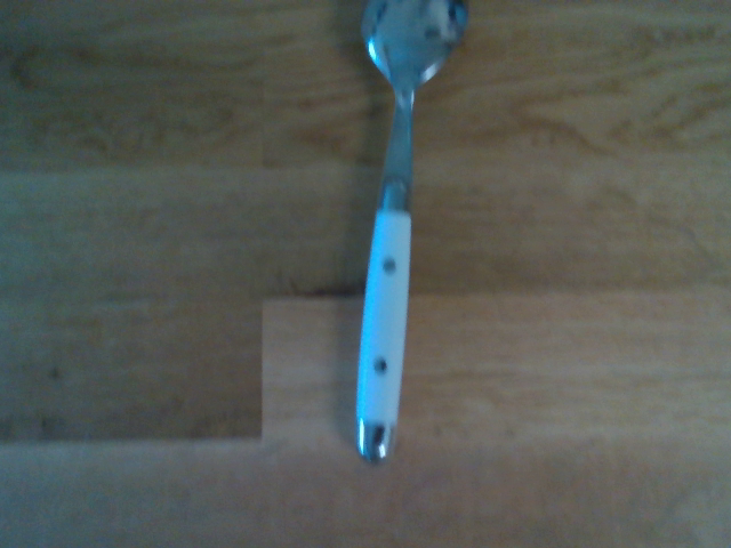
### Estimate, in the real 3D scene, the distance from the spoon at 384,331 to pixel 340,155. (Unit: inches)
2.8

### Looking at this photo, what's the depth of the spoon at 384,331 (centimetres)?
23.6

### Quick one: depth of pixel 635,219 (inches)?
10.0

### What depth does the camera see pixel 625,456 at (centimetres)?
24.3

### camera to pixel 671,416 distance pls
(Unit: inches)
9.6

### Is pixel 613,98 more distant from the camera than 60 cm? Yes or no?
No.

